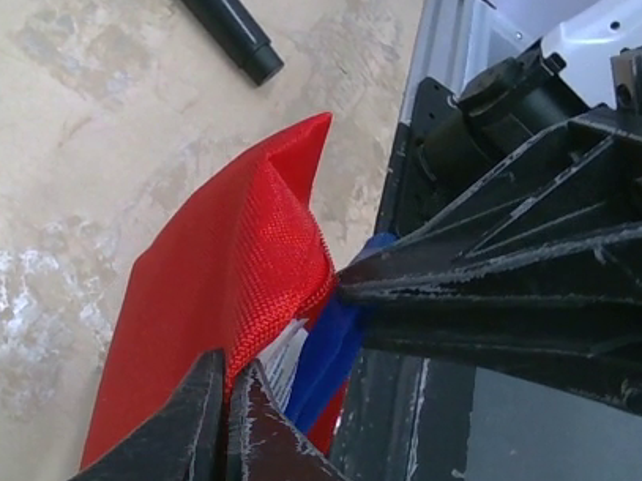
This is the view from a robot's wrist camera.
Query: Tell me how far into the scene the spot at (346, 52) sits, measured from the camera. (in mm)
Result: I'd estimate 578 mm.
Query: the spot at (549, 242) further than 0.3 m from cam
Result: No.
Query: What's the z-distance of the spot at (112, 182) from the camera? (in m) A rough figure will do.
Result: Looks like 0.39 m.
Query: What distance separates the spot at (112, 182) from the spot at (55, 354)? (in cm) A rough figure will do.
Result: Best guess: 12 cm.
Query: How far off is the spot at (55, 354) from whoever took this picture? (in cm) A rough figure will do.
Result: Estimated at 32 cm.
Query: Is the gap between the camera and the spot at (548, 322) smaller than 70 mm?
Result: No.
